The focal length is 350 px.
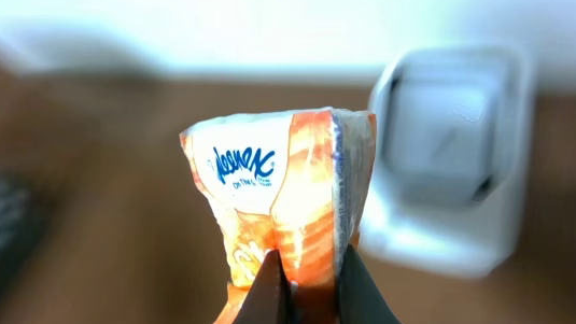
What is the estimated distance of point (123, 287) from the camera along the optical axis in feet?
1.128

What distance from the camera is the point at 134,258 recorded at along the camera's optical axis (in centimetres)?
35.8

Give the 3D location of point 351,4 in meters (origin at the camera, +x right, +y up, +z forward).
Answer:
(0.052, 0.129, 0.279)

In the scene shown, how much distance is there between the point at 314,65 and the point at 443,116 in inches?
7.08

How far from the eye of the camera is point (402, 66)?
0.234m

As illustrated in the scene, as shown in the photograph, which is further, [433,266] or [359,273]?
[433,266]

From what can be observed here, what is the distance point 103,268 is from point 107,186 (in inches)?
4.20

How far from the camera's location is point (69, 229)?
16.40 inches

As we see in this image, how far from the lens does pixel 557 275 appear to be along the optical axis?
0.217 metres

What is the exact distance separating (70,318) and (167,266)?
11.1cm

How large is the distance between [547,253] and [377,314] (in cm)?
23.0

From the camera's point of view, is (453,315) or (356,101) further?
(356,101)

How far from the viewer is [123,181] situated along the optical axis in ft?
1.393

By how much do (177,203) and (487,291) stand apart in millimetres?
291

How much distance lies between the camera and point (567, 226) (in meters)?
0.227

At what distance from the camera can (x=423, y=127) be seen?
0.217 m

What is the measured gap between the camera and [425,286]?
24.4 cm

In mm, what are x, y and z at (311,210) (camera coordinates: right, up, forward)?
(6, -11, 81)

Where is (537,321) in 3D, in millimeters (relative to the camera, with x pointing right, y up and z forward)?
(154, -98, 210)

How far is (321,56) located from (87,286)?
330 mm

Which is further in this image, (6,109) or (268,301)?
(6,109)

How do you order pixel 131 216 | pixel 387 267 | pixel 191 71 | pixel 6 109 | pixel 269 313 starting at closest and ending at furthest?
1. pixel 269 313
2. pixel 387 267
3. pixel 131 216
4. pixel 191 71
5. pixel 6 109

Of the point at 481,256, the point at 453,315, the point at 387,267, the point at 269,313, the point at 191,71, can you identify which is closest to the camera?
the point at 269,313
